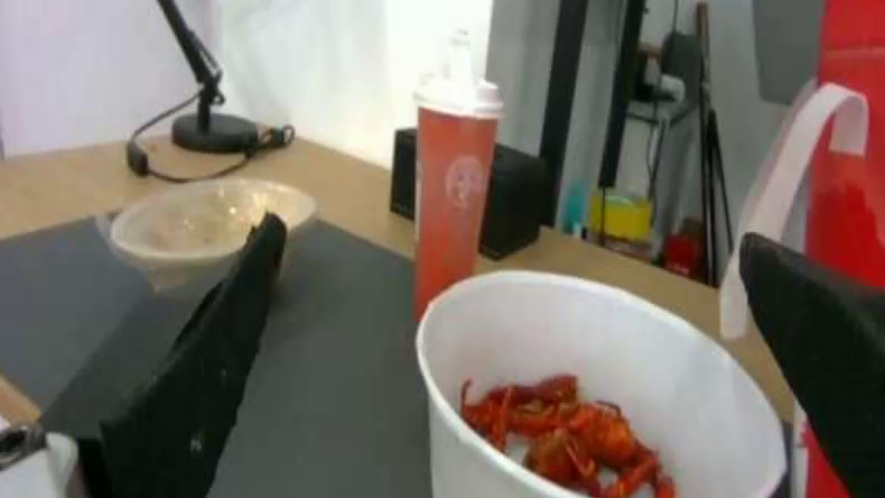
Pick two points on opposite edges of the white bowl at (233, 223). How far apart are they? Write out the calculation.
Real size ≈ 19.3 cm
Edge pixels: (112, 248), (315, 207)
Size in pixels = √((315 - 112)² + (248 - 207)²) = 207 px
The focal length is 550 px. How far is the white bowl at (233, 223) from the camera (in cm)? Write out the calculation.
Distance from the camera = focal length · real size / size in pixels = 550 · 19.3 / 207 = 51.3 cm
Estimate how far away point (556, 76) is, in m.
0.979
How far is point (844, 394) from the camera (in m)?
0.090
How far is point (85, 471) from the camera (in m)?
0.069
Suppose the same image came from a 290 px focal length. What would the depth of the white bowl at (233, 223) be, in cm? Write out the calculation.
Distance from the camera = focal length · real size / size in pixels = 290 · 19.3 / 207 = 27.0 cm
